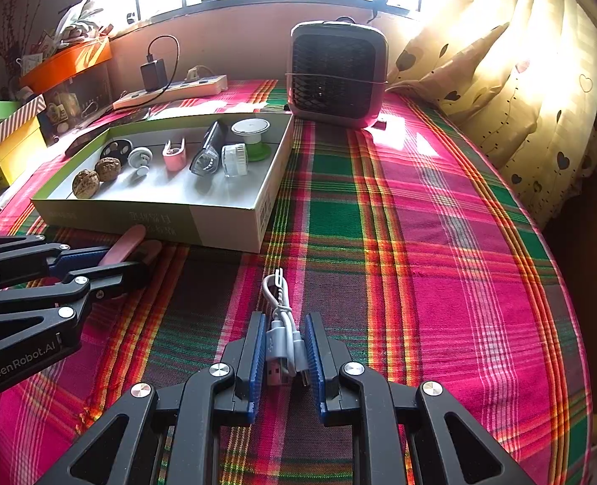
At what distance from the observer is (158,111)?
1.202 feet

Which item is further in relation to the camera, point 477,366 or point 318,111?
point 318,111

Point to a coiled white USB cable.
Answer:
(283, 326)

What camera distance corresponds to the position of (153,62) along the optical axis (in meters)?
0.36

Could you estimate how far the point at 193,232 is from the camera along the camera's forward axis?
5.79 inches

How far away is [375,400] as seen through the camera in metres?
0.06

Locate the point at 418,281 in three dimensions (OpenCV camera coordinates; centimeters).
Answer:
(7.5, 2.4, 14.8)

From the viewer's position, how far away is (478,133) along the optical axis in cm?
50.7

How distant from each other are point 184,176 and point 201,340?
15.4 centimetres

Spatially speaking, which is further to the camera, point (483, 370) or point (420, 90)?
point (420, 90)

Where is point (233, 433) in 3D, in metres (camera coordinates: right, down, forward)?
(-0.028, 0.085, 0.089)

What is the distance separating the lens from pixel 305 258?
157 mm

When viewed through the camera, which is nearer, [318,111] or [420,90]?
[318,111]

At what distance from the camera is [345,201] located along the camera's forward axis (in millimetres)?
195

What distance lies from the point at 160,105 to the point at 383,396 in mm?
542

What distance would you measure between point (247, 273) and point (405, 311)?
9.4cm

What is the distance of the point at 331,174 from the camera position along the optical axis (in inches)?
8.74

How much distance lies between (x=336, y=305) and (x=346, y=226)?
61mm
